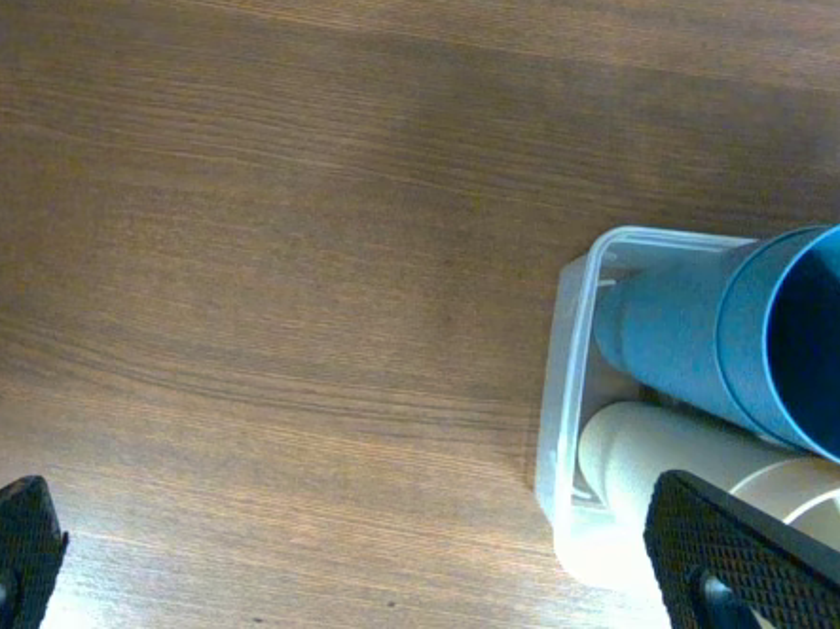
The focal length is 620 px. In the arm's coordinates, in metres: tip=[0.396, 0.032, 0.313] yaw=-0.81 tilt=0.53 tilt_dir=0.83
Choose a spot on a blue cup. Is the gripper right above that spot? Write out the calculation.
Blue cup: at (795, 332)
Spot straight below the gripper: (377, 375)
Error right in the picture ≈ 0.197 m
Error up in the picture ≈ 0.031 m
Picture right, in the arm's axes = (cos(yaw), sin(yaw)) = (cos(-0.81), sin(-0.81)) = (0.689, -0.724)
Picture up, in the arm's axes = (-sin(yaw), cos(yaw)) = (0.724, 0.689)
Move = error right × picture right + error up × picture up = 0.197 × (0.689, -0.724) + 0.031 × (0.724, 0.689) = (0.158, -0.121) m
Target = tip + move = (0.396, 0.032) + (0.158, -0.121) = (0.554, -0.089) m
Length of the move = √(0.158² + (-0.121)²) = 0.199 m
Lined up (within 0.02 m)? 0.199 ≥ 0.02, so no
